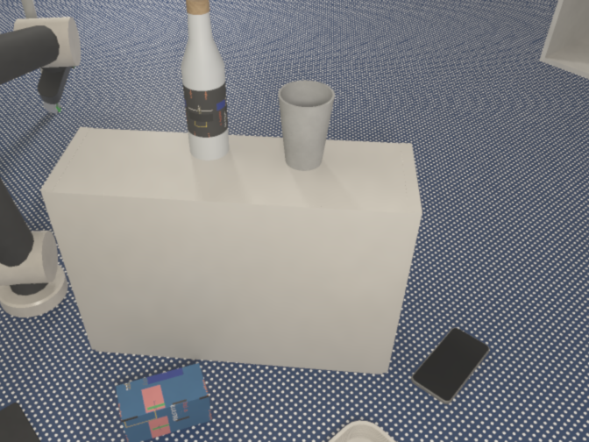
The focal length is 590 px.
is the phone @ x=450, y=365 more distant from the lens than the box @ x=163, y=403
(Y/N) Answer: Y
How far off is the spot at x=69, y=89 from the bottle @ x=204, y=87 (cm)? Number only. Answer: 114
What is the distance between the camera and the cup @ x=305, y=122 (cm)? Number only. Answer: 80
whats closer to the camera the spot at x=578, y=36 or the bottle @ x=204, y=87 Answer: bottle @ x=204, y=87
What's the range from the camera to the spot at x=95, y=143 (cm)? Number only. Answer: 91
